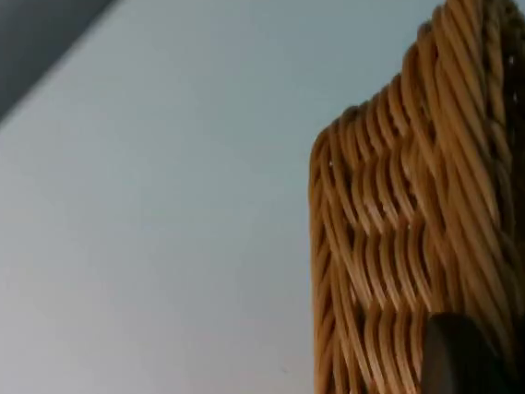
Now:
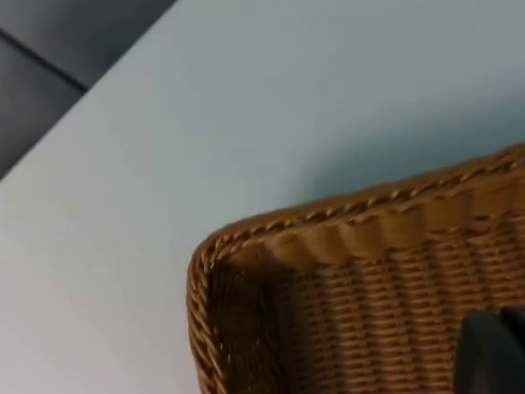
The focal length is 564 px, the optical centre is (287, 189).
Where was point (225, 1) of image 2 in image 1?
[84, 101]
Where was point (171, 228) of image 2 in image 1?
[37, 305]
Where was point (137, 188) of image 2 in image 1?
[2, 272]
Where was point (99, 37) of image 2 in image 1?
out of view
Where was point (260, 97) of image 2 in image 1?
[121, 177]
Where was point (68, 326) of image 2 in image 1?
out of view
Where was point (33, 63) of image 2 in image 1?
out of view
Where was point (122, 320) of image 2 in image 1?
out of view
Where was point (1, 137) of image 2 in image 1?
out of view
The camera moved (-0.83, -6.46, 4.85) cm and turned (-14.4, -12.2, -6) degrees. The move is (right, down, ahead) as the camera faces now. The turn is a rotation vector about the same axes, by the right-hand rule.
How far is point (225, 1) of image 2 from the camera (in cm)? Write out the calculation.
Same point in image 1: (84, 101)
Lens distortion: small
Without the rotation = (84, 101) rotated by (14.4, 12.2, 6) degrees = (220, -61)
Parallax in y = -61 - 1 = -62 px
Pixels from centre = -61 - 189 = -250 px
Depth = (focal length · move down - pixels from centre · move ahead) / parallax = (564 · (-6.46) - (-250) · 4.85) / (-62) = (-3643.44 - (-1212.5)) / (-62) = -2430.94 / (-62) = 39.2 cm
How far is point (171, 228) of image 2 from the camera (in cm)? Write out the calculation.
Same point in image 1: (37, 305)
Lens distortion: small
Without the rotation = (37, 305) rotated by (14.4, 12.2, 6) degrees = (170, 140)
Parallax in y = 140 - 228 = -88 px
Pixels from centre = 140 - 189 = -49 px
Depth = (focal length · move down - pixels from centre · move ahead) / parallax = (564 · (-6.46) - (-49) · 4.85) / (-88) = (-3643.44 - (-237.65)) / (-88) = -3405.79 / (-88) = 38.7 cm
